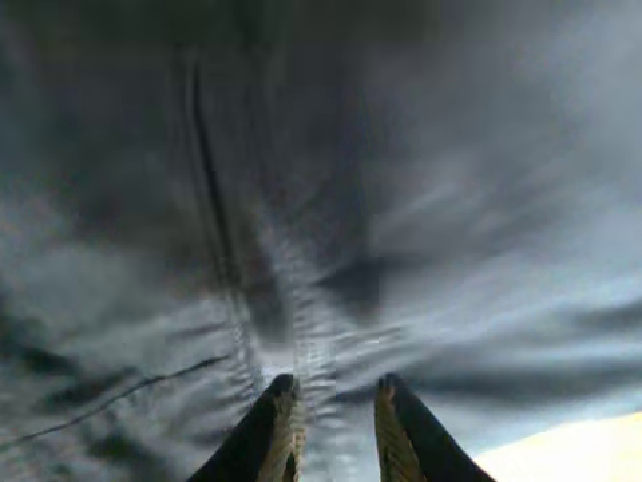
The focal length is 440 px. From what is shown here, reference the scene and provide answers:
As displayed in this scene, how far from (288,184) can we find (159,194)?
0.03 m

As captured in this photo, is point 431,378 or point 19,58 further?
point 431,378

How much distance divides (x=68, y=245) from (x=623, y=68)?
16.4 centimetres

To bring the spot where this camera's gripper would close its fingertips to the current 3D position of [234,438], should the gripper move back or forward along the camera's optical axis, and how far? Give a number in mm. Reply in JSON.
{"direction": "back", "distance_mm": 30}

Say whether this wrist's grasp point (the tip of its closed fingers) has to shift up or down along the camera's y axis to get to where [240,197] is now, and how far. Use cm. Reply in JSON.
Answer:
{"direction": "up", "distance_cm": 4.6}

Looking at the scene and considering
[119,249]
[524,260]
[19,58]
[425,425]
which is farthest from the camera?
[524,260]

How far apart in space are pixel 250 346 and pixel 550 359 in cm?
11.6

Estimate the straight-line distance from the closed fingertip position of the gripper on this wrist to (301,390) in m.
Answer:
0.05

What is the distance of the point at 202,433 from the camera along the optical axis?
5.74 inches

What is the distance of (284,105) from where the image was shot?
4.42 inches

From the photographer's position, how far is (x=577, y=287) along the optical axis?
0.15m

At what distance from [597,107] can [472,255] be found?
0.06m

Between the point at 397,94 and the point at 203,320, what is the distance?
88 mm

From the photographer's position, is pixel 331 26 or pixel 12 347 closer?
pixel 331 26

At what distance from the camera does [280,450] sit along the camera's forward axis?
0.243ft

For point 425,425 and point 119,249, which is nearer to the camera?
point 425,425

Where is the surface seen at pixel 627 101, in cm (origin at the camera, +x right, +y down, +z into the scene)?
(9.2, -4.2, 12.6)

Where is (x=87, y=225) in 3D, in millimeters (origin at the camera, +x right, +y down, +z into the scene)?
(-63, -4, 119)

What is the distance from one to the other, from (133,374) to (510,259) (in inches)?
5.10

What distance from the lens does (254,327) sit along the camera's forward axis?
0.451ft

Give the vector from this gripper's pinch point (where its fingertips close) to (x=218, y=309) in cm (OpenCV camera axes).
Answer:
(-3.4, -1.3, 3.9)

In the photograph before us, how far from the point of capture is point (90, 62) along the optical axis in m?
0.10

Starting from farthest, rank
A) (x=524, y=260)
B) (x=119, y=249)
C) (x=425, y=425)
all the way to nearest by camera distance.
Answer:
(x=524, y=260) → (x=119, y=249) → (x=425, y=425)

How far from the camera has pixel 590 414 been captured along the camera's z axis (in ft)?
0.61

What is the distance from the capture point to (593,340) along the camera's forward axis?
167 mm

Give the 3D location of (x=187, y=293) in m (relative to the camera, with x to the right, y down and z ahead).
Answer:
(-0.040, 0.016, 0.132)

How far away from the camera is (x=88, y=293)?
12.8 cm
